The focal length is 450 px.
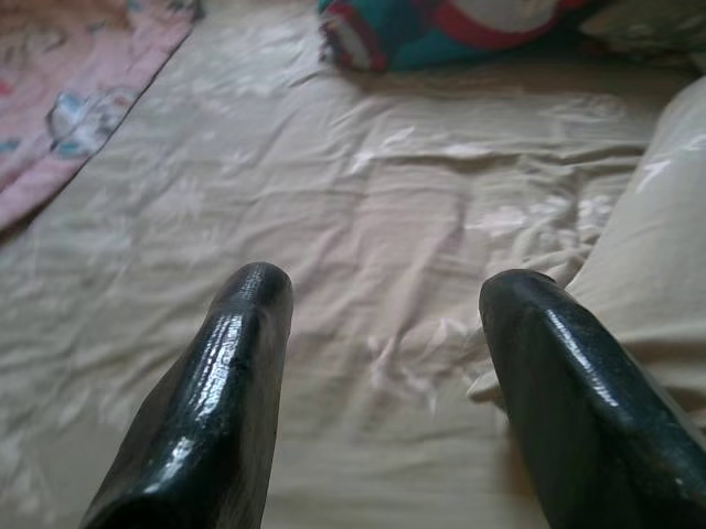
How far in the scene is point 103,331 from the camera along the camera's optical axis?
1.502 feet

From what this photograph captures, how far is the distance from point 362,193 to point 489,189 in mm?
173

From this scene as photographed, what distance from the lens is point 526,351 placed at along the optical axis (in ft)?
0.264

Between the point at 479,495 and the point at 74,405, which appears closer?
the point at 479,495

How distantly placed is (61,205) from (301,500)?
520mm

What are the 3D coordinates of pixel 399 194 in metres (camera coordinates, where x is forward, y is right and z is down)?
(0.597, 0.059, -0.098)

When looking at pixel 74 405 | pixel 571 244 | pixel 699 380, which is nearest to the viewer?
pixel 699 380

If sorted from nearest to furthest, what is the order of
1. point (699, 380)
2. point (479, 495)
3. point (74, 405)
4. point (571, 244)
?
point (699, 380) → point (479, 495) → point (74, 405) → point (571, 244)

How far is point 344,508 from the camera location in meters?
0.336

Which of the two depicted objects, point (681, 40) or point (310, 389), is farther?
point (681, 40)

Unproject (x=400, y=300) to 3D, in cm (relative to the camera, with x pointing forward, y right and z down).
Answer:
(46.9, 4.8, 3.6)

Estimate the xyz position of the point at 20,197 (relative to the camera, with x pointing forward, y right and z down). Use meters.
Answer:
(0.590, -0.455, -0.094)

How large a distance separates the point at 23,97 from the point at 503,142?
832mm

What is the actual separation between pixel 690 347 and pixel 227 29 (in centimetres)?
106.3

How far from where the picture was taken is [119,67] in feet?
2.800

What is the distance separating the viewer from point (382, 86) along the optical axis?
78.8 cm

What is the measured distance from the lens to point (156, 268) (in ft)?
1.694

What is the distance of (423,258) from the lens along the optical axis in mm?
513

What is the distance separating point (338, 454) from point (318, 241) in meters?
0.257

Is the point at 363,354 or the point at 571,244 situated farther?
the point at 571,244

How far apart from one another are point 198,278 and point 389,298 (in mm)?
220

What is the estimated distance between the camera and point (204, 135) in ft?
2.336

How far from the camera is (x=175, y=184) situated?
2.060 feet
